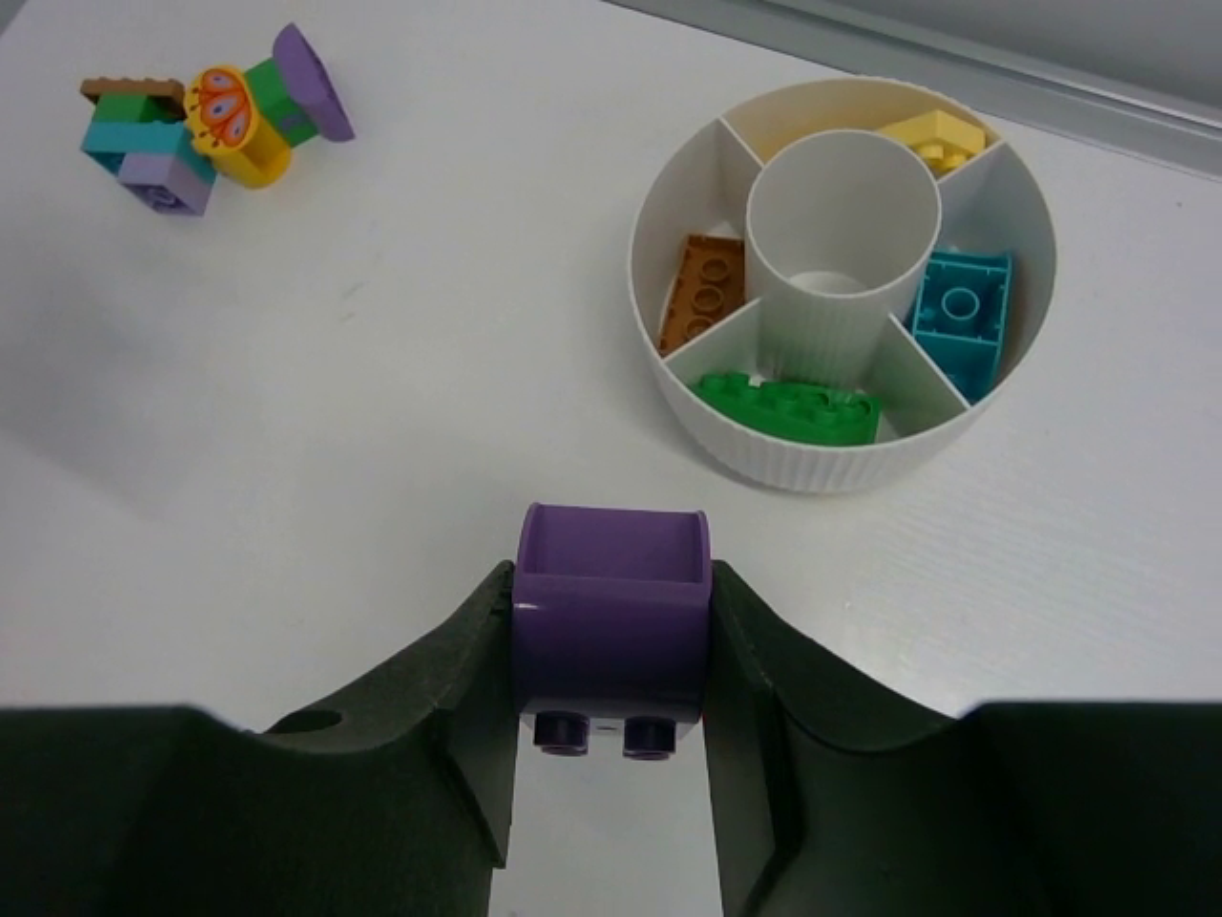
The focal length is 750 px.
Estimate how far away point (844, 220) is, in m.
0.287
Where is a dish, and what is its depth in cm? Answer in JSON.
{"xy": [841, 474], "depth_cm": 27.2}
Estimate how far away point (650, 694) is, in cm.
12.5
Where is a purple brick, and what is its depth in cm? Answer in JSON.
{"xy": [611, 616], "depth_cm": 12.2}
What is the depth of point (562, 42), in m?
0.428
